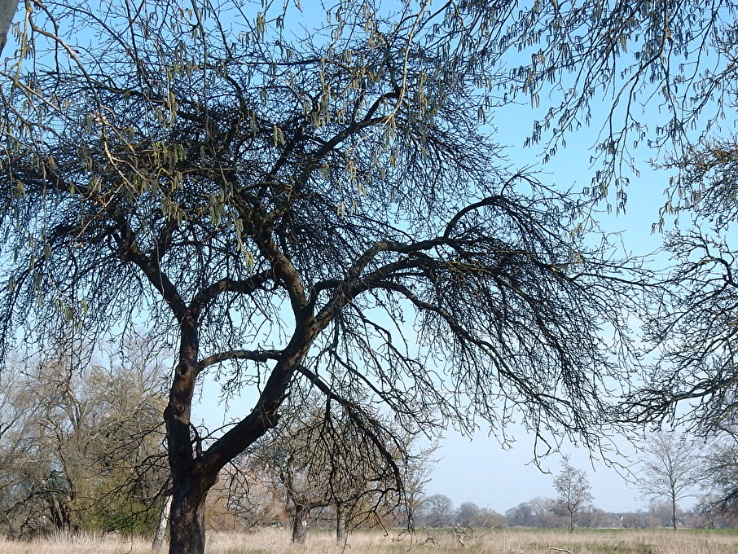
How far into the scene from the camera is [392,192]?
32.1ft

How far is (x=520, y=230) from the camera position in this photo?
32.5 feet

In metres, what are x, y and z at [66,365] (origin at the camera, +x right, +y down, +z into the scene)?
(-4.05, 1.18, 11.49)

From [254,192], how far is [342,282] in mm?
1478

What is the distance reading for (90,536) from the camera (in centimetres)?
2566

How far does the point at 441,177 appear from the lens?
9.95 meters

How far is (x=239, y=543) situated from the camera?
27.6 meters

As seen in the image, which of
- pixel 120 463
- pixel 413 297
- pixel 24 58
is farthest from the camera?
pixel 120 463

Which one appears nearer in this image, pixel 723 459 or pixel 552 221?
pixel 552 221

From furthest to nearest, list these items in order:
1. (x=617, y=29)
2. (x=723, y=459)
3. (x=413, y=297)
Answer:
(x=723, y=459) → (x=413, y=297) → (x=617, y=29)

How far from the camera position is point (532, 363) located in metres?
9.79

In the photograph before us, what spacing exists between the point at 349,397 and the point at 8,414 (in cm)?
2435

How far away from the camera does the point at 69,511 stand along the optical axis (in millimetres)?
28119

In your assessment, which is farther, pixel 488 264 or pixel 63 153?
pixel 488 264

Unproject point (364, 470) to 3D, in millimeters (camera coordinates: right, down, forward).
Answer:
(-61, 2477, 11199)

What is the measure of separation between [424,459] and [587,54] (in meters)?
11.0

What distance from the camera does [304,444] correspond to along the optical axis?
1155cm

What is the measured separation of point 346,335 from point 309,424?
213cm

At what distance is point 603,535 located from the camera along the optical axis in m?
53.4

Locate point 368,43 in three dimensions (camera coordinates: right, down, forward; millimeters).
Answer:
(-10, -1617, 6210)

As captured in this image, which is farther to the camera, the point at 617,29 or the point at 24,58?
the point at 617,29

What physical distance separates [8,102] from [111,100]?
4.02 metres

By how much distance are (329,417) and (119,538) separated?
1812cm
